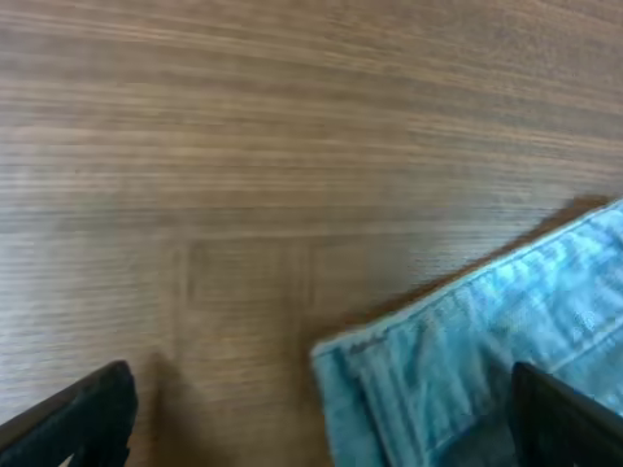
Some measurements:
> How far should the hand move laterally to line up with the denim located at column 605, row 305 (centimeters)? Return JSON. Use signs: + is right.
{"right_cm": 11.3}
> How much more must the gripper move forward for its fingers to be level with the denim located at column 605, row 305 (centimeters)? Return JSON.
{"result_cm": 6.7}
